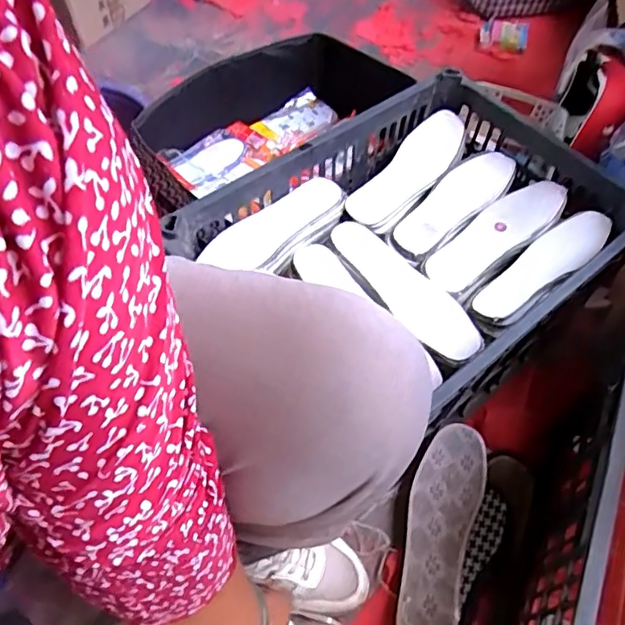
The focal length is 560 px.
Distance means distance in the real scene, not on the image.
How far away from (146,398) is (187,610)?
7.92 inches

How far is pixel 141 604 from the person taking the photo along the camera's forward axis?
0.319 metres

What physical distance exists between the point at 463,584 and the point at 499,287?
347 millimetres

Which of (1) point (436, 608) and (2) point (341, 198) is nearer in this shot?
(1) point (436, 608)

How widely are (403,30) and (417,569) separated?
119.0 centimetres

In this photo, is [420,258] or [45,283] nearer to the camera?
[45,283]

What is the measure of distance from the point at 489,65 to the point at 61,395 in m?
1.344

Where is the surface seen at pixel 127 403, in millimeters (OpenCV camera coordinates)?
(-66, 32, 198)

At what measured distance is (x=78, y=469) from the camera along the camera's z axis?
0.202 m

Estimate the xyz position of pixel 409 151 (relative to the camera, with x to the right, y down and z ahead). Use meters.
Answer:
(0.139, -0.231, 0.798)

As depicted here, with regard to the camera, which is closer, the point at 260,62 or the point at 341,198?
the point at 341,198

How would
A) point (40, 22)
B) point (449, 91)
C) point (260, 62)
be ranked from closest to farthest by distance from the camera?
point (40, 22), point (449, 91), point (260, 62)

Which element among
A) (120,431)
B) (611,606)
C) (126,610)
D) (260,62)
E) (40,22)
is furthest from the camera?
(260,62)

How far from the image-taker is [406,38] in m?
1.321

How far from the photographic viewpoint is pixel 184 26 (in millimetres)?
1422

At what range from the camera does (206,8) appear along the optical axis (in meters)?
1.404

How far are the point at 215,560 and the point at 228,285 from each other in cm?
16.3

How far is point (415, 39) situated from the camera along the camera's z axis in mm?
1298

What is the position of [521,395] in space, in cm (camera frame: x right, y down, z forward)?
(29.9, 11.8, 79.8)

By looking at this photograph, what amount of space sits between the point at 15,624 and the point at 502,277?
0.580 meters

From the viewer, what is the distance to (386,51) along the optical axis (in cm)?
135.7

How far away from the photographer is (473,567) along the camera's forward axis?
2.133 ft

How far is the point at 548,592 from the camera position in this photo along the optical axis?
54.6 cm
